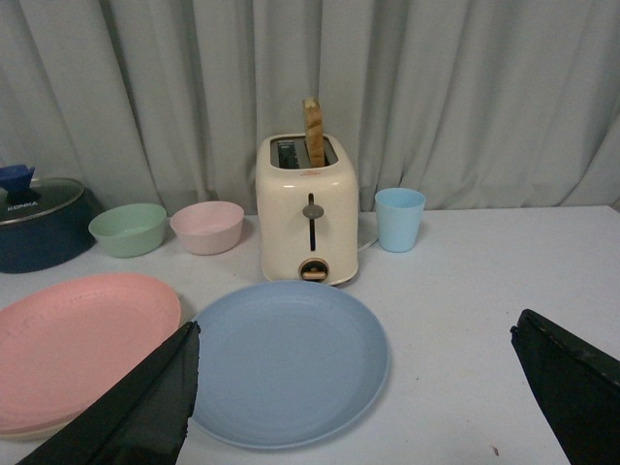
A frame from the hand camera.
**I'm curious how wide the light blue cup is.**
Around 0.066 meters.

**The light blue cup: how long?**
Around 0.105 meters.

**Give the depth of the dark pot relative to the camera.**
Around 0.561 meters.

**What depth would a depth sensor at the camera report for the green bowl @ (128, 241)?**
Around 0.592 meters.

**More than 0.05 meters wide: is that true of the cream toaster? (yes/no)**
Yes.

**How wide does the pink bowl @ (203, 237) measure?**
Around 0.116 meters.

